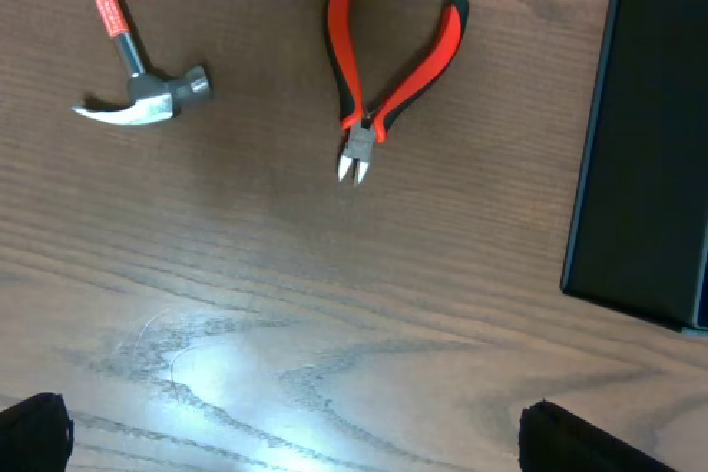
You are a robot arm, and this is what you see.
Operator: With x increasing rightward in the image, would sorting the list [the small hammer at (159, 95), the pliers at (367, 122)] by ascending x leave it unchanged?
Options: yes | no
Robot: yes
Operator: Put a dot at the midpoint of the small hammer at (159, 95) and the pliers at (367, 122): is the pliers at (367, 122) to the dot's right or left?
Options: right | left
Robot: right
